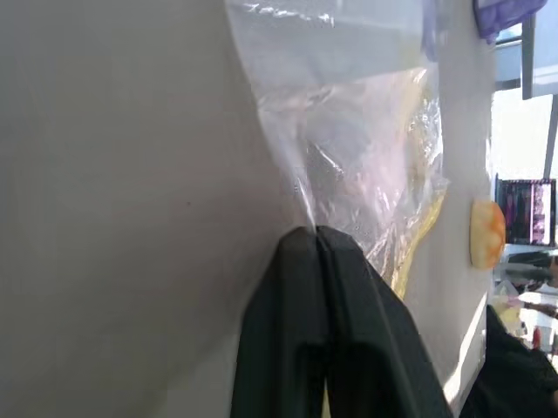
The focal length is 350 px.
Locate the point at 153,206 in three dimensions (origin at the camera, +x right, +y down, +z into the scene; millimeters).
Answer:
(-27, -1, 75)

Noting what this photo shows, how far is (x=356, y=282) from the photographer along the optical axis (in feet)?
0.22

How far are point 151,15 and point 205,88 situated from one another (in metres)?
0.02

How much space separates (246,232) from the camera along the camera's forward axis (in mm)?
90

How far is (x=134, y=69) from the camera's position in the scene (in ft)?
0.24

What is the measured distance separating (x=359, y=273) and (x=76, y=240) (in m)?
0.06

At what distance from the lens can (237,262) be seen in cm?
8.7

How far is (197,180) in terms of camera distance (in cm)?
8.2

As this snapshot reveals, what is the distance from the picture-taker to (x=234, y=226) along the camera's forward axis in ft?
0.29

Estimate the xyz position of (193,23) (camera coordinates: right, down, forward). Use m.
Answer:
(-0.020, -0.044, 0.079)

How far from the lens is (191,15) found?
79mm

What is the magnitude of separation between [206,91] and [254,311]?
5.2cm

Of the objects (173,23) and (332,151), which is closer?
(173,23)

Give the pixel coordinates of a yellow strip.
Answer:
(424, 228)

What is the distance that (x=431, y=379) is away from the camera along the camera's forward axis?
58 mm

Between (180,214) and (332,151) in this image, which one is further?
(332,151)
